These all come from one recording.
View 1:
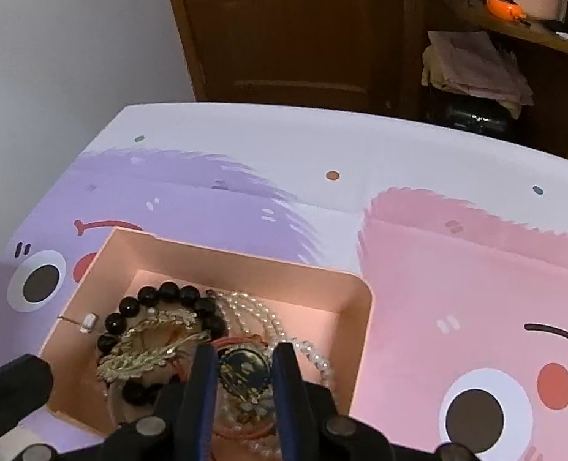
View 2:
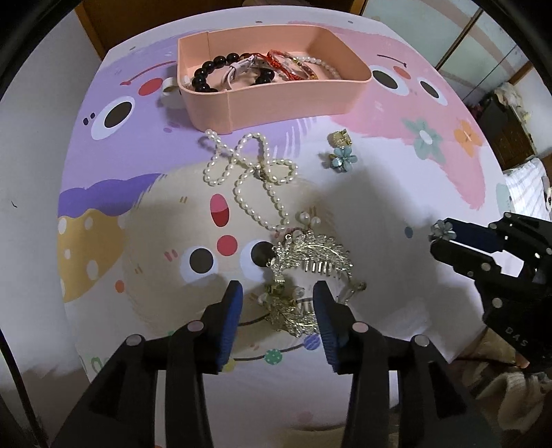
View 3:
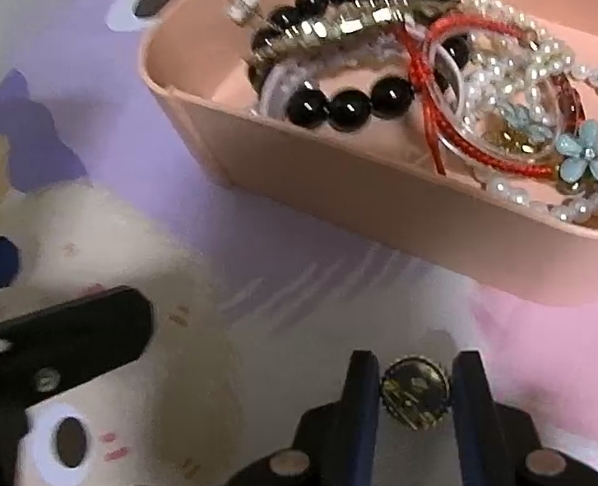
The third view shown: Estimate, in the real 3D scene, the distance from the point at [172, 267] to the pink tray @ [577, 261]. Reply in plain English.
I'd say 12.8 cm.
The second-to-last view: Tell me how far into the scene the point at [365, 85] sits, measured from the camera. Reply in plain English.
The depth is 14.3 cm.
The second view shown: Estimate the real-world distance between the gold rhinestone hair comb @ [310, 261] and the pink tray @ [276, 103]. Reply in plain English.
approx 12.7 cm
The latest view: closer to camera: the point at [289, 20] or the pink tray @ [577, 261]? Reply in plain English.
The pink tray @ [577, 261], it seems.
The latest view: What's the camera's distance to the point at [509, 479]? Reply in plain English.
Looks like 7.1 cm.
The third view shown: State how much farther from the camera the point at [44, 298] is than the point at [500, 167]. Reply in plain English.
Depth difference is 4.9 cm.
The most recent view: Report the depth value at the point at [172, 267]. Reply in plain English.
Estimated at 17.2 cm.
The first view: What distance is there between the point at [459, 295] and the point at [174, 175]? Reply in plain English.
Straight line: 27.5 cm.
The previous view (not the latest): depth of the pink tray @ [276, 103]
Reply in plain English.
Maybe 14.7 cm.
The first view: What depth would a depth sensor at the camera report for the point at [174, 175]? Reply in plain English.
The point at [174, 175] sits about 35.3 cm away.
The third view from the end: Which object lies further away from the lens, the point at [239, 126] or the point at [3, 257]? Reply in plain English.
Farther: the point at [239, 126]
